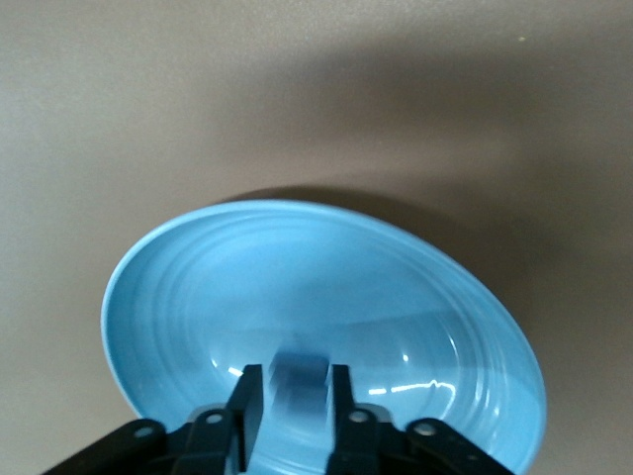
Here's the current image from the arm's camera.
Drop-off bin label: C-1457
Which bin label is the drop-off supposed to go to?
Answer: It should go to the bin labelled C-1457.
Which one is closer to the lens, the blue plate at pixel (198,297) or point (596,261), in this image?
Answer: point (596,261)
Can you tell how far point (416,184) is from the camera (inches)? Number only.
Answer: 5.4
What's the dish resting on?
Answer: A plain greyish-beige surface.
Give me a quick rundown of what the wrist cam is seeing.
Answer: A shiny, round light blue dish sits on a plain greyish-beige surface. The black gripper fingers are open in front of it at the bottom of the view, and shadows fall across the surface behind it.
